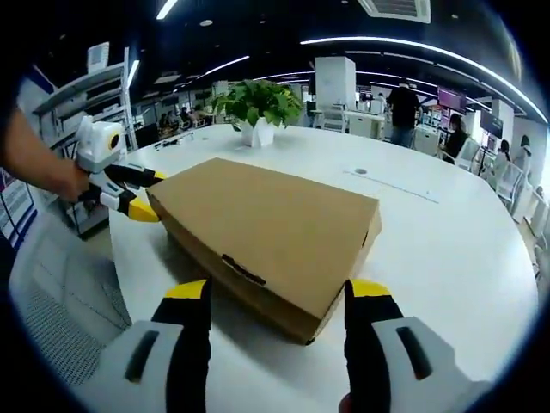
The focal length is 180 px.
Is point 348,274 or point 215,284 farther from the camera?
point 215,284

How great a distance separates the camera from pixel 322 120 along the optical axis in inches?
124.34

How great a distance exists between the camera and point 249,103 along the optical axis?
60.4cm

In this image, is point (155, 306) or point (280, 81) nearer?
point (155, 306)

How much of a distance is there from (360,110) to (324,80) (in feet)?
4.75

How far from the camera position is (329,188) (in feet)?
0.63

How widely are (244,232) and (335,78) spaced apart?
5934mm

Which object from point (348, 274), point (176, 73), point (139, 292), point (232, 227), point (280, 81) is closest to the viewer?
point (348, 274)

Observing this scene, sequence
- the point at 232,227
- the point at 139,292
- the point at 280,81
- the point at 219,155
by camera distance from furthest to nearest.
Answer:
the point at 280,81
the point at 219,155
the point at 139,292
the point at 232,227

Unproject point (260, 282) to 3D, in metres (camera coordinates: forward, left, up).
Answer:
(0.101, 0.009, -0.048)

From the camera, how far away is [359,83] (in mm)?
4954

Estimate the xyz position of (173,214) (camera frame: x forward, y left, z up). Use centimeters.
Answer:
(16.9, 10.8, -1.2)

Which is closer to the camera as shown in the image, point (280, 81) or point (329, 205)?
point (329, 205)

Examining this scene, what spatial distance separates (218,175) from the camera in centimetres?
23.9

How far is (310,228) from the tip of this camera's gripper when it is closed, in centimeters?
4.1

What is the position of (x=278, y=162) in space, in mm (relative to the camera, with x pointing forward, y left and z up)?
(571, -8, 132)

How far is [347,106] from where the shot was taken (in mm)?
4563

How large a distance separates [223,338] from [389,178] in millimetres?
528

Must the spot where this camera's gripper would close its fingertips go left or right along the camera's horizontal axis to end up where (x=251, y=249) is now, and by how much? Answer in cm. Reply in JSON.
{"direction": "left", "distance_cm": 2.8}

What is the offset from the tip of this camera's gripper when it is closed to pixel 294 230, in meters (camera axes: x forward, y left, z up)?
(0.012, -0.003, 0.034)

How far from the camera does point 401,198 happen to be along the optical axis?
351 millimetres

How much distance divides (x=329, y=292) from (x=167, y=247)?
272 mm

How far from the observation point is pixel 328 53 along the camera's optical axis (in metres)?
3.94

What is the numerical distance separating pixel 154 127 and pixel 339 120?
3114mm

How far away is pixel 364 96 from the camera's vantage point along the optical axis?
4.79 m

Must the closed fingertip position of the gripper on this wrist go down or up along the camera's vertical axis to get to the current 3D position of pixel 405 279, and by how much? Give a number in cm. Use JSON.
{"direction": "down", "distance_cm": 4.7}

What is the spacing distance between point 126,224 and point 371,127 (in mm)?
3328
